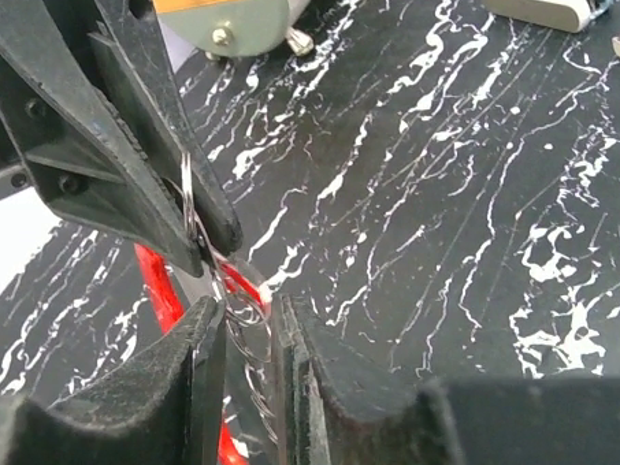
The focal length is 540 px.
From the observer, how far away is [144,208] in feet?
0.528

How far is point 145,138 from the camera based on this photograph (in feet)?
0.531

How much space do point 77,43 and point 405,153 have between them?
0.333 meters

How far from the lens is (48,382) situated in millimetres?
498

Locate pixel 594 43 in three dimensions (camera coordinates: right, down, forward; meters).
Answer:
(0.218, -0.146, 0.433)

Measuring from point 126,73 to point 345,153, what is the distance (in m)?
0.346

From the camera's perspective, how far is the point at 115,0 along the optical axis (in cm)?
15.8

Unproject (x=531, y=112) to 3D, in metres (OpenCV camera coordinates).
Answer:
(0.166, -0.090, 0.421)

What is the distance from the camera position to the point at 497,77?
46.0cm

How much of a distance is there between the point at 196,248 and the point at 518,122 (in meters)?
0.340

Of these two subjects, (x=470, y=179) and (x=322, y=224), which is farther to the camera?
(x=322, y=224)

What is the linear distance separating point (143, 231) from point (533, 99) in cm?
35.7

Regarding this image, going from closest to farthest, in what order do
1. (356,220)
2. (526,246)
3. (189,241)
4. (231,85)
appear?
(189,241) → (526,246) → (356,220) → (231,85)

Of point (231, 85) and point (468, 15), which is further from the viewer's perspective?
point (231, 85)

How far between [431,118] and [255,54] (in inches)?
10.25

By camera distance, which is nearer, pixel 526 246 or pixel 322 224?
pixel 526 246

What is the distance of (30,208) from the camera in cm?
69.2

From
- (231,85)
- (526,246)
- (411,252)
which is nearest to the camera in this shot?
(526,246)

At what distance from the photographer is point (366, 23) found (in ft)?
1.971

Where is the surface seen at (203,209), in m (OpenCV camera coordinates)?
(-0.031, -0.007, 0.156)

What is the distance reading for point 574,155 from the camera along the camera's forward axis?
382 mm

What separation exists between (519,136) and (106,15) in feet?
1.100

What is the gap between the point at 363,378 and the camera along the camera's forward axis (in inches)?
3.43
